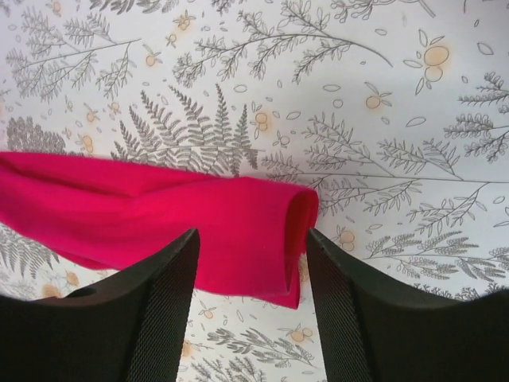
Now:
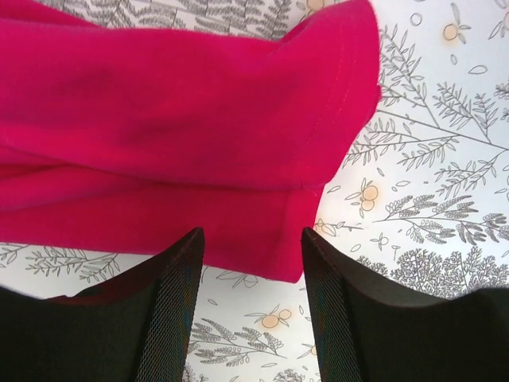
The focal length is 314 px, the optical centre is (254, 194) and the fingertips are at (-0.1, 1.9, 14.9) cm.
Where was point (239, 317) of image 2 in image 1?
[274, 330]
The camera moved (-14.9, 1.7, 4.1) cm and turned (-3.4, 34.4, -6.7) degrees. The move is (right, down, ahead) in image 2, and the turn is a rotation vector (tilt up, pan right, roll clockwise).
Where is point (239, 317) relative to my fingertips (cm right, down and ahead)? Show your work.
Match in image 1: (274, 330)
Lens distortion: small
With the camera's turn undone = (274, 330) rotated by (3.4, -34.4, 6.7) degrees = (51, 319)
Shift in x = 51 - 239 = -188 px
Pixels from centre = 51 - 254 = -203 px
Depth = (focal length · move right - pixels from centre · move ahead) / shift = (314 · (-14.9) - (-203) · 4.1) / (-188) = (-4678.6 - (-832.3)) / (-188) = -3846.3 / (-188) = 20.5 cm
Right of the camera = (x - centre x) · depth / focal length = (239 - 254) · 20.5 / 314 = -1.0 cm
Down from the camera = (y - centre y) · depth / focal length = (317 - 194) · 20.5 / 314 = 8.0 cm
From the fingertips = (right, down, depth) - fingertips = (-1.0, 8.0, 20.5) - (-0.1, 1.9, 14.9) = (-0.9, 6.1, 5.6) cm
Between the fingers? no
